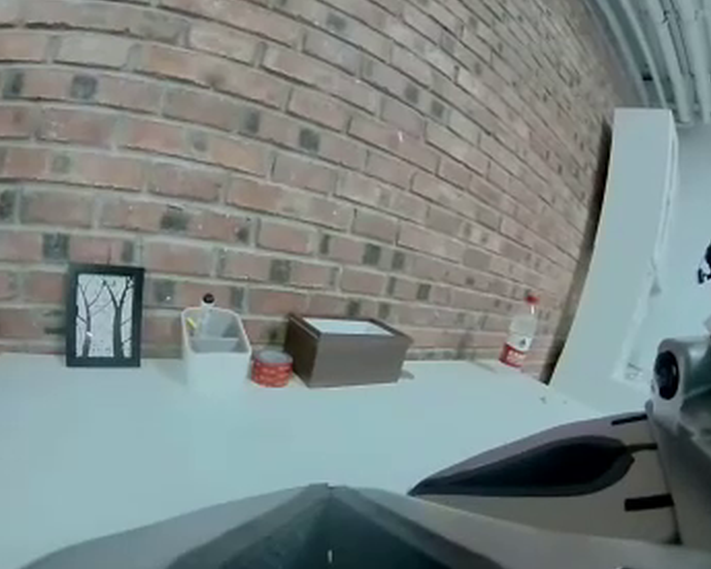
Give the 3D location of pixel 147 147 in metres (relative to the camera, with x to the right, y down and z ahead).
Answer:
(-0.294, -0.210, 0.387)

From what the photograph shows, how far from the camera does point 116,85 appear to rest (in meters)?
0.341

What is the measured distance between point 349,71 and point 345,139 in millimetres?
131

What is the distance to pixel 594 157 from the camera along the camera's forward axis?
118.6 cm

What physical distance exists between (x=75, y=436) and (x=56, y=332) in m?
0.223

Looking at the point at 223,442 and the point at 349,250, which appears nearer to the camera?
the point at 223,442

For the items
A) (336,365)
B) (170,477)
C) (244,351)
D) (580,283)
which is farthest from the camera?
(580,283)

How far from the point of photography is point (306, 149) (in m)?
0.523

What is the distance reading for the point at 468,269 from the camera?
82.7 centimetres

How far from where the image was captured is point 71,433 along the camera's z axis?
8.72 inches

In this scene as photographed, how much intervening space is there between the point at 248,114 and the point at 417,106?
0.358 m

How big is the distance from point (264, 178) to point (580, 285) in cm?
147.7

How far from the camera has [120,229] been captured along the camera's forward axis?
1.268ft

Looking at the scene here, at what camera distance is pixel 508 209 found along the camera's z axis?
0.871 m

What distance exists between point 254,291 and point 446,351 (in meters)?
0.571

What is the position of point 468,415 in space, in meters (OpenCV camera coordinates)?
(0.206, 0.227, 0.509)

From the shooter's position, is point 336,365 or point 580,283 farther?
point 580,283

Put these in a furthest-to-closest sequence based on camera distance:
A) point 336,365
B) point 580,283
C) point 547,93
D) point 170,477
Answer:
point 580,283
point 547,93
point 336,365
point 170,477

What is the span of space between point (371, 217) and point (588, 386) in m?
1.186

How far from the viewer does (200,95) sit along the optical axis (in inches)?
16.22

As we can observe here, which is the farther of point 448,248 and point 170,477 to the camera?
point 448,248

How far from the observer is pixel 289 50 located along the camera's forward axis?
46.8 centimetres

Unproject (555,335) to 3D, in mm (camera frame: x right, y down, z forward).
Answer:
(908, 203, 1286)
